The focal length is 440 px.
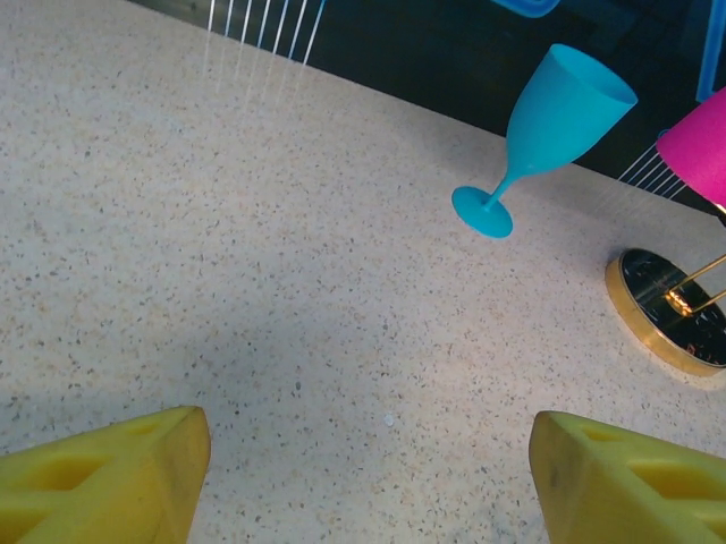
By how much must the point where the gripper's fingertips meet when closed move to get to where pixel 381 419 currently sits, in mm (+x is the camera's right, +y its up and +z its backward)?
(11, -63, -195)

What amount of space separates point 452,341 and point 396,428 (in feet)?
0.304

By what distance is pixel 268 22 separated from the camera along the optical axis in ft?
1.606

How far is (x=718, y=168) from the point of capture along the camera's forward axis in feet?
1.108

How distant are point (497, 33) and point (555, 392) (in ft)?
1.328

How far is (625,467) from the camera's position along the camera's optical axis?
0.222 feet

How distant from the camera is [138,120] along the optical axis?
1.204 ft

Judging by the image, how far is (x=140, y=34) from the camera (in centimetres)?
43.9

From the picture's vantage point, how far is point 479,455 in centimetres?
29.9

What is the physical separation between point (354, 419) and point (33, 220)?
24.1 cm

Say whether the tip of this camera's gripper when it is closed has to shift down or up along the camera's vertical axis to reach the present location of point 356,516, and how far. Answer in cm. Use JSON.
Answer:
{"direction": "down", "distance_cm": 10.3}

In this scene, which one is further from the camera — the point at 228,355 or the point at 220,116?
the point at 220,116

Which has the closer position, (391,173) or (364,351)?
(364,351)

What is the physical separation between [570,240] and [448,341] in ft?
0.836

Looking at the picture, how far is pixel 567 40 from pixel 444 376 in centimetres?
43.9

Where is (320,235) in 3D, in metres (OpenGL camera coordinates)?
(-0.035, 0.030, -0.366)

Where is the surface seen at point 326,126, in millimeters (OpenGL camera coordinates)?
(-39, 152, -463)

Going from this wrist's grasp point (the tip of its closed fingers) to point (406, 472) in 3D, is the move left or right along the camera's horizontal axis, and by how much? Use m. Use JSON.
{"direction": "right", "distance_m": 0.026}

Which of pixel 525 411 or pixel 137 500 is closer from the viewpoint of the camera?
pixel 137 500

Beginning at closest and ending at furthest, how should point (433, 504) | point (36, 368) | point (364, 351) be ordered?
point (36, 368) < point (433, 504) < point (364, 351)

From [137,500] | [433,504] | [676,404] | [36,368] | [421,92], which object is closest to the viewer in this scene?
[137,500]

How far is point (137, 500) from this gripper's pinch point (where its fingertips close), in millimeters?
44

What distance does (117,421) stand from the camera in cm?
23.0

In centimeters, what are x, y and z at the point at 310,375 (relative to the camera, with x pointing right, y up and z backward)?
(-3.4, -6.8, -28.7)

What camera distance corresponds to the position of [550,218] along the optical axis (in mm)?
526

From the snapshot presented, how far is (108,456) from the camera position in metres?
0.071

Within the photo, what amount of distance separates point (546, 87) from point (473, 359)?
226 mm
